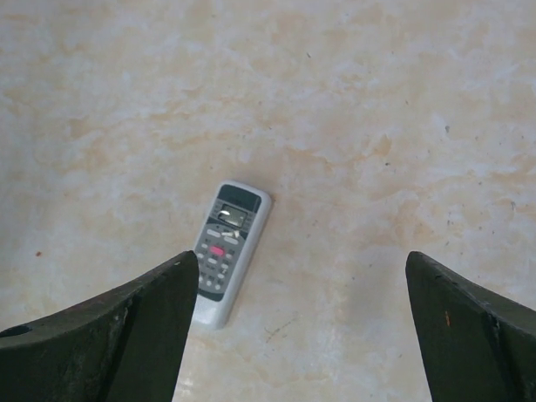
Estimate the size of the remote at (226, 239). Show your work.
Actual size ≈ 13.0 cm
Edge pixels: (195, 321), (248, 185)
Apparent size = sqrt((248 - 195)^2 + (321 - 185)^2) = 146 px
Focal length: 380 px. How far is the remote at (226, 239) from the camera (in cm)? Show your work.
Depth = focal length * actual size / apparent size = 380 * 13.0 / 146 = 33.8 cm
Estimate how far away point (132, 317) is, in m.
0.092
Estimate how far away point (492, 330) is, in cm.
8.0
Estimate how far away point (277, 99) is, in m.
0.378
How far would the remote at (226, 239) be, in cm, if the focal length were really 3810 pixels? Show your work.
Depth = focal length * actual size / apparent size = 3810 * 13.0 / 146 = 339.2 cm
